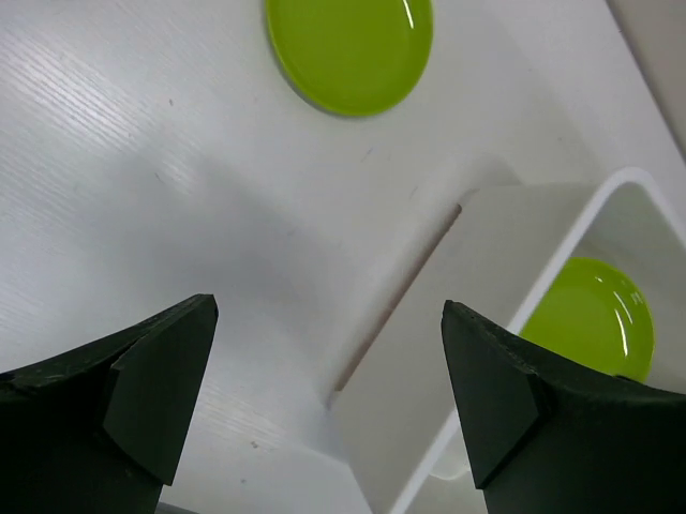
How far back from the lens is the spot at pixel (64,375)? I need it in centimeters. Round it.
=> 8
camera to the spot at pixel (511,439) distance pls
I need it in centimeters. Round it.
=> 9
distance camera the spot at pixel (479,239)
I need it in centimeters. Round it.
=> 37
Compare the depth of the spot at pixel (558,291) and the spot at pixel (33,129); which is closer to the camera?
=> spot at pixel (33,129)
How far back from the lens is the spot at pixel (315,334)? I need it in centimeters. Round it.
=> 41
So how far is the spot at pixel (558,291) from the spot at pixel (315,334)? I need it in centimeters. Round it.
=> 25
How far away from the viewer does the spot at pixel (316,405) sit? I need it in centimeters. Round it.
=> 43
